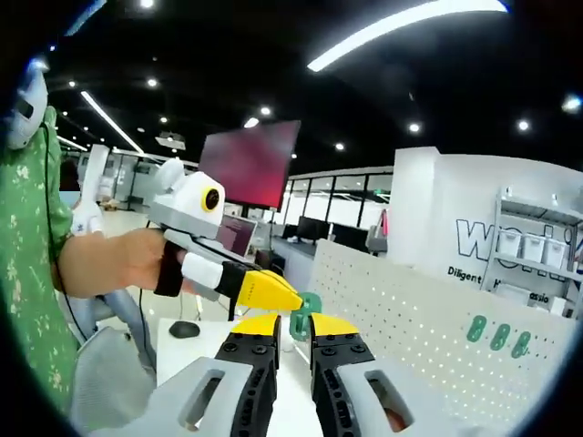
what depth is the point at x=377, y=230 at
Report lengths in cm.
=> Around 256.4 cm
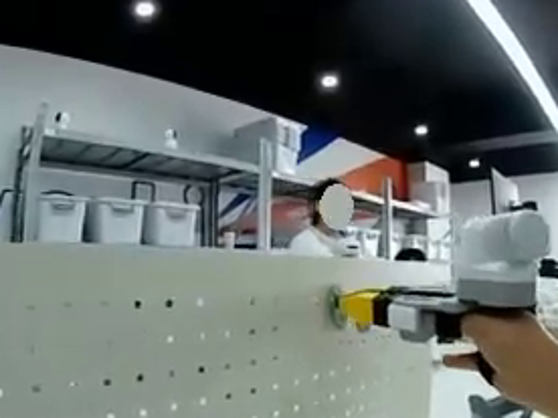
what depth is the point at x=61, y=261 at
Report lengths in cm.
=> Around 24.6 cm
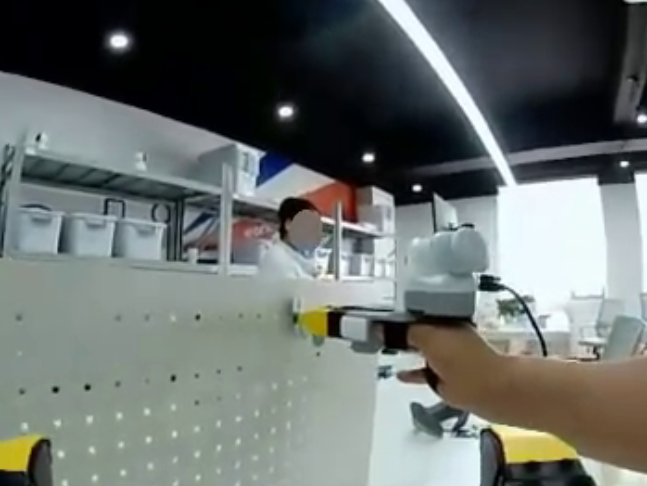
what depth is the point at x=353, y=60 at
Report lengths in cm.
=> Around 301.9 cm
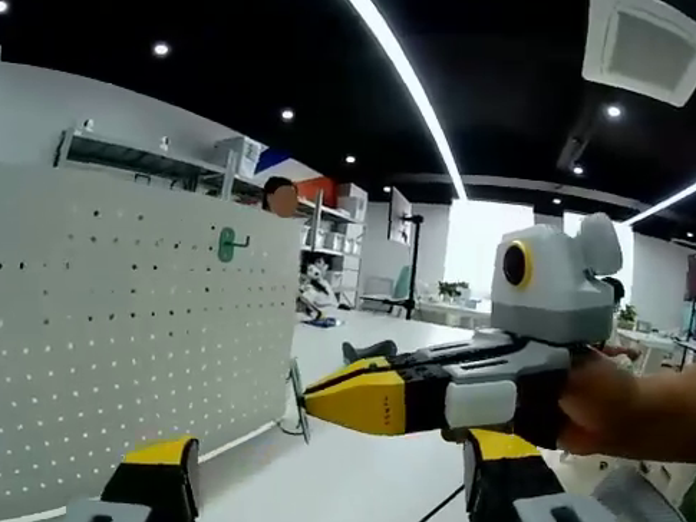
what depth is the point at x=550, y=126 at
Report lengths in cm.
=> Around 274.5 cm
